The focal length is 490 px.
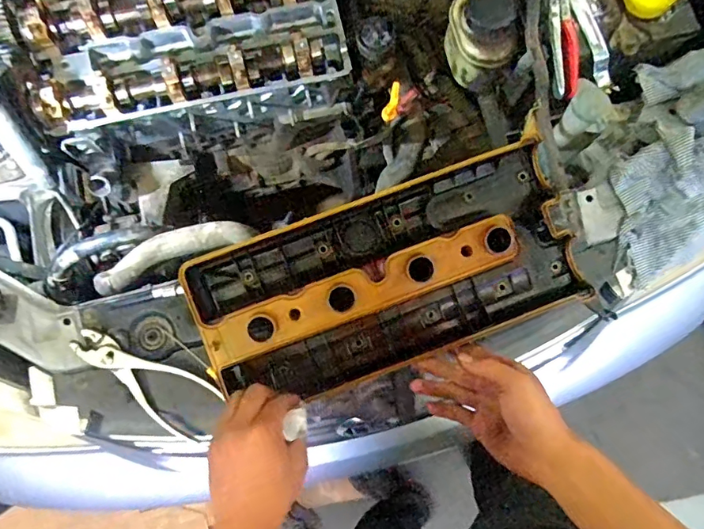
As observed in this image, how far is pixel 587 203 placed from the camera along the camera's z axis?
0.646 metres

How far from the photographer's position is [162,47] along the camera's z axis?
0.724m

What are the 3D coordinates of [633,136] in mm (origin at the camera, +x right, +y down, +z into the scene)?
(376, -170, 649)

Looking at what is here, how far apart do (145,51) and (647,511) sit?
2.683 ft

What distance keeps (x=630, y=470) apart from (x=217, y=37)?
152.4cm

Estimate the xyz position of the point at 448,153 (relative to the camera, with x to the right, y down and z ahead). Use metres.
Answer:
(0.186, -0.213, 0.935)

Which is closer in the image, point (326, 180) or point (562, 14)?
point (562, 14)

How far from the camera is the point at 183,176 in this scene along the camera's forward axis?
87.1 centimetres

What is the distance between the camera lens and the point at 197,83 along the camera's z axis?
69.2 centimetres

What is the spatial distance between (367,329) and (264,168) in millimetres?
566

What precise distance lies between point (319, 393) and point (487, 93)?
1.609 ft

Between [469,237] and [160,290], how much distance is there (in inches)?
14.70

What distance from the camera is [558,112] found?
2.247 ft

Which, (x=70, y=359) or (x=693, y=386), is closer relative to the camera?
(x=70, y=359)

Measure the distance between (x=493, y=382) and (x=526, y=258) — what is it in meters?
0.175

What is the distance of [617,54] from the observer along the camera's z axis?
67.1 centimetres

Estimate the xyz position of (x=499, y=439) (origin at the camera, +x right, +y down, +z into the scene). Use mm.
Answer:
(144, 171, 476)

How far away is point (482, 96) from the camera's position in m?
0.727

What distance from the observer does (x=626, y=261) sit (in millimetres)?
655

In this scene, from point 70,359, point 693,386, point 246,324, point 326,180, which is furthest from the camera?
point 693,386

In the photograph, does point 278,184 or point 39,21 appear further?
point 278,184

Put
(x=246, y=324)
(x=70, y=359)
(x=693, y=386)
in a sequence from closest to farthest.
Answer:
(x=246, y=324) → (x=70, y=359) → (x=693, y=386)

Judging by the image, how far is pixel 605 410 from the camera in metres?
1.389
